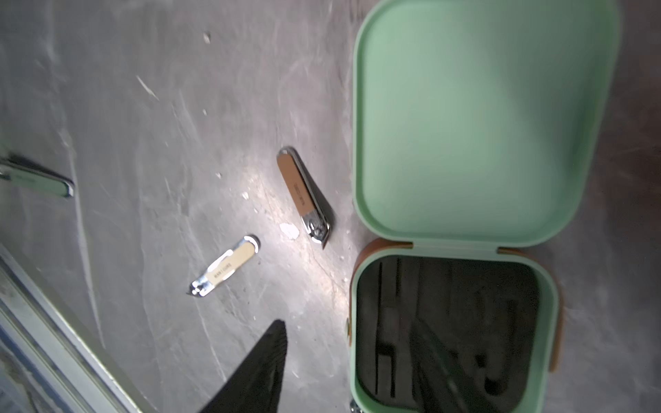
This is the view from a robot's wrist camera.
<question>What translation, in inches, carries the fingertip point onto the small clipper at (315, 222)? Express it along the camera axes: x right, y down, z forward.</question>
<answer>(-0.5, -1.6, 1.8)</answer>
